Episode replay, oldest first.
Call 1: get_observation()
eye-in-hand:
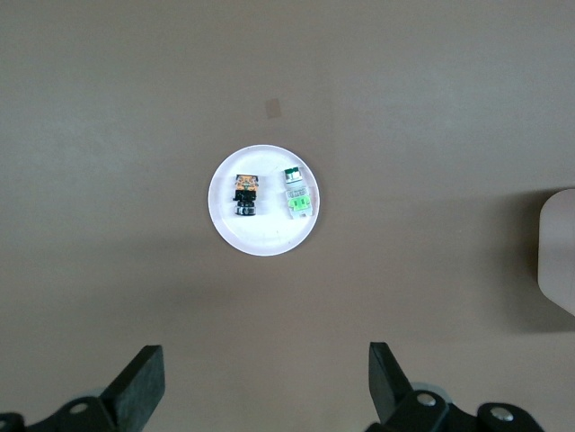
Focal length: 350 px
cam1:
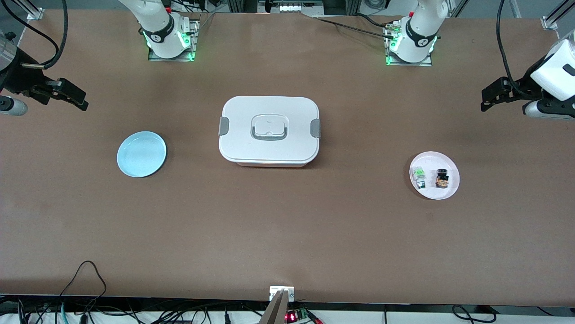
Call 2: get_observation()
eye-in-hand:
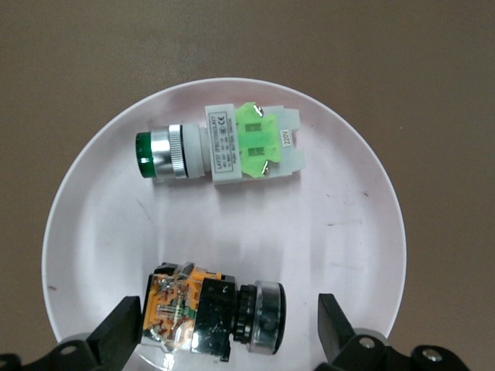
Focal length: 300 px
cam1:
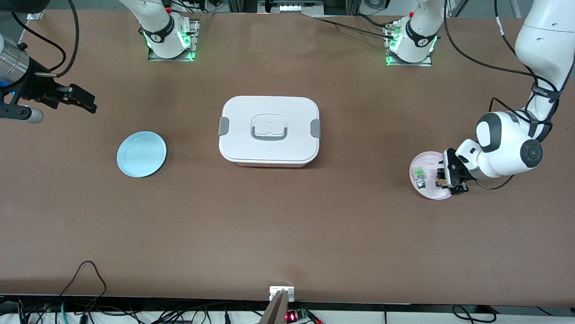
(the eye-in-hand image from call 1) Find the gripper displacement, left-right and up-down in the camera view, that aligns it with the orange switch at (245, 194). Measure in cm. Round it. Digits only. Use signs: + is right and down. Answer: (-6, -7)
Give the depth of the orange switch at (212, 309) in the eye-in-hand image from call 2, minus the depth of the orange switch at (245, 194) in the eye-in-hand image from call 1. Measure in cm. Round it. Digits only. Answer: -43
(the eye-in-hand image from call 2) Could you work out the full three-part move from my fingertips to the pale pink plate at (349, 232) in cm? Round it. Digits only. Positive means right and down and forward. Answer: (+7, -4, +2)
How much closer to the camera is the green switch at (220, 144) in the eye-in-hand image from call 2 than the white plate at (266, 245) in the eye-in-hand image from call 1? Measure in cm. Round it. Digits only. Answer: 46
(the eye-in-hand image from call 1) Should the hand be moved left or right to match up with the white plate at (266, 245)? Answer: left
